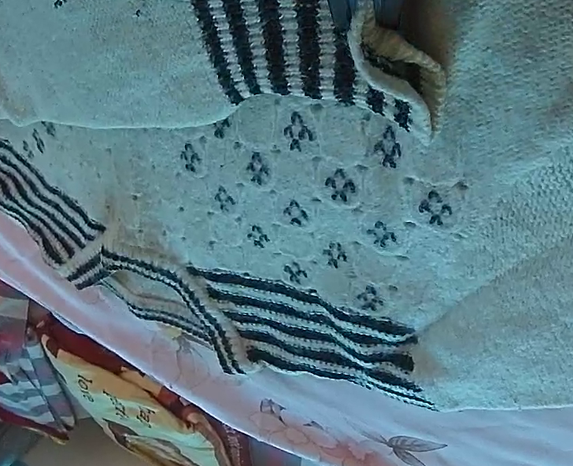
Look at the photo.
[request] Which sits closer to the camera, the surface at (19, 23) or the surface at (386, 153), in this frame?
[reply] The surface at (386, 153) is the nearer one.
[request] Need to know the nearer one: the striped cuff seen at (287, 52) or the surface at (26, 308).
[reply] The closer one is the striped cuff seen at (287, 52).
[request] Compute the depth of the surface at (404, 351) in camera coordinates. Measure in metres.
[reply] It's about 0.258 m away.
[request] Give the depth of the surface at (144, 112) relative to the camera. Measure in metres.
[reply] I'd say 0.223 m.
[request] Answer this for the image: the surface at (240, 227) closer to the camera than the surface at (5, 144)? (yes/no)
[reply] yes
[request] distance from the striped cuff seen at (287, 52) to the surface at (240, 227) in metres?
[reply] Roughly 0.100 m in a straight line.
